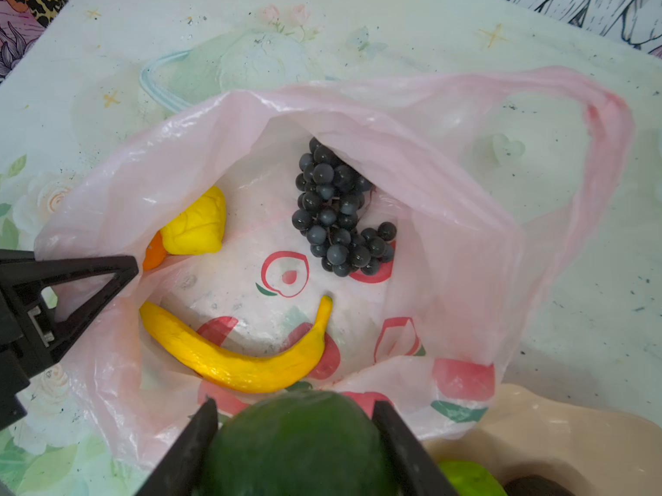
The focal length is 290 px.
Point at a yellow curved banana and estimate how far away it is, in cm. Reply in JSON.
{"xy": [245, 373], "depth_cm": 26.4}
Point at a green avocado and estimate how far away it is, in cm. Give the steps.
Location: (300, 444)
Edges: (211, 443), (382, 443)
Span in the image = 382 − 211 = 171 px
Physical span ≈ 4.4 cm
Distance = focal length × physical span ÷ span in the image = 290 × 4.4 ÷ 171 = 7.5 cm
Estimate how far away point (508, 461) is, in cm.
23.7
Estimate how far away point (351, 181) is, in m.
0.264
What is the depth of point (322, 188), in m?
0.263
